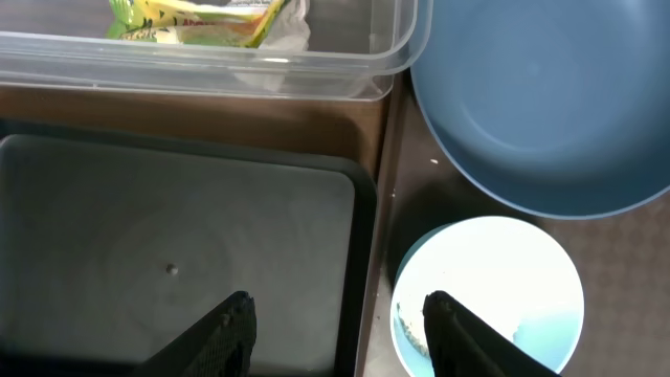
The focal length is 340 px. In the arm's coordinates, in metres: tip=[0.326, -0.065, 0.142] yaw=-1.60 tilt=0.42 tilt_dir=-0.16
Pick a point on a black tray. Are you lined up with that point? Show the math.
Black tray: pixel (45, 168)
Going straight down, the gripper lands at: (324, 227)
Gap right in the picture ≈ -0.194 m
Gap up in the picture ≈ 0.040 m
Picture right, in the arm's axes = (cos(yaw), sin(yaw)) = (cos(-1.60), sin(-1.60)) = (-0.029, -1.000)
Picture up, in the arm's axes = (-sin(yaw), cos(yaw)) = (1.000, -0.029)
Move = gap right · picture right + gap up · picture up = -0.194 · (-0.029, -1.000) + 0.040 · (1.000, -0.029) = (0.046, 0.193) m
Target = tip + move = (0.326, -0.065) + (0.046, 0.193) = (0.372, 0.128) m
Distance to move = √(0.046² + 0.193²) = 0.198 m
Lined up (within 0.02 m)? 0.198 ≥ 0.02, so no
